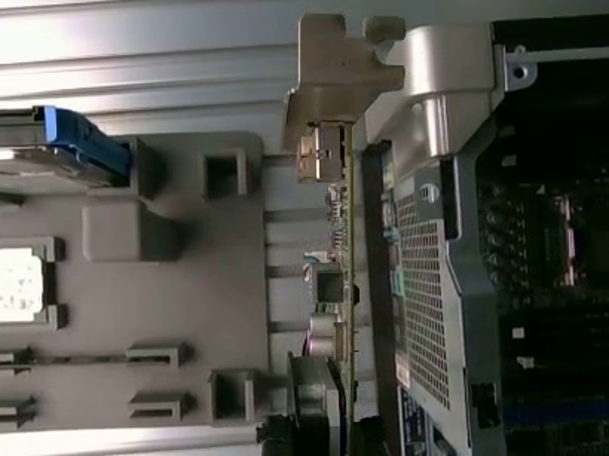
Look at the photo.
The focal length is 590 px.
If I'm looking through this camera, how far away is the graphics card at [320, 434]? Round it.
14 centimetres
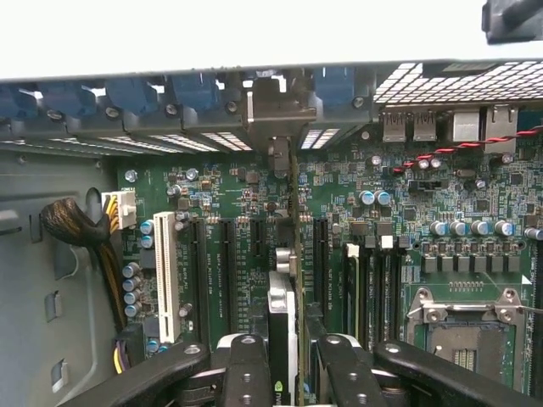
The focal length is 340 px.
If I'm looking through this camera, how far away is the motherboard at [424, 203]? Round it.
22 centimetres
